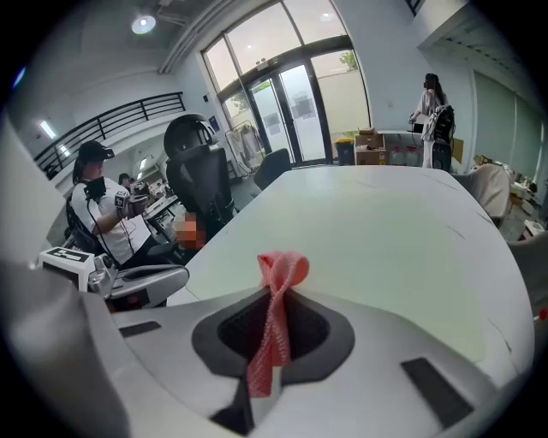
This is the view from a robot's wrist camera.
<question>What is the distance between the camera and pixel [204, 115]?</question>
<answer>114.2 inches</answer>
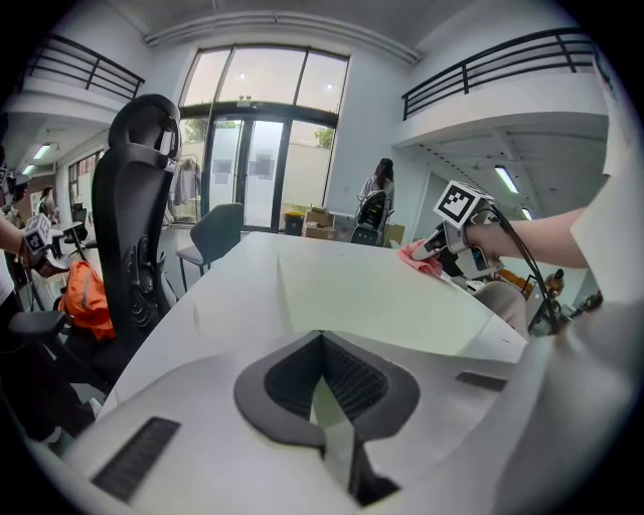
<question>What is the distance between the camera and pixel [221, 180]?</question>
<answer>103.6 inches</answer>
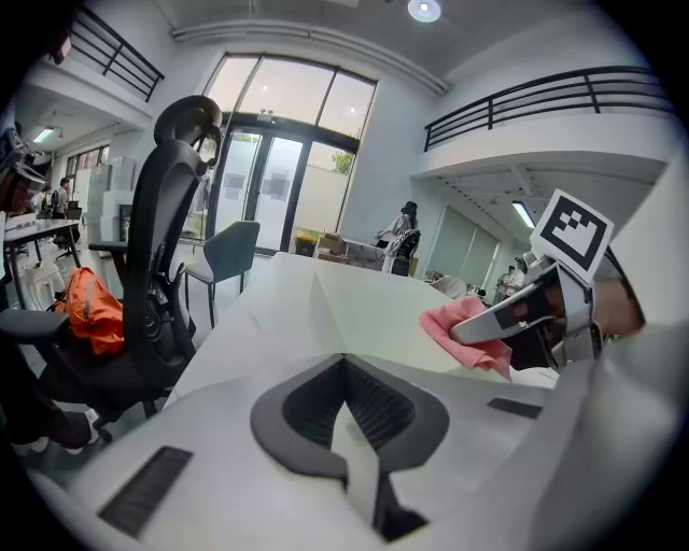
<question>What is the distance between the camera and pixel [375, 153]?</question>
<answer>108.2 inches</answer>
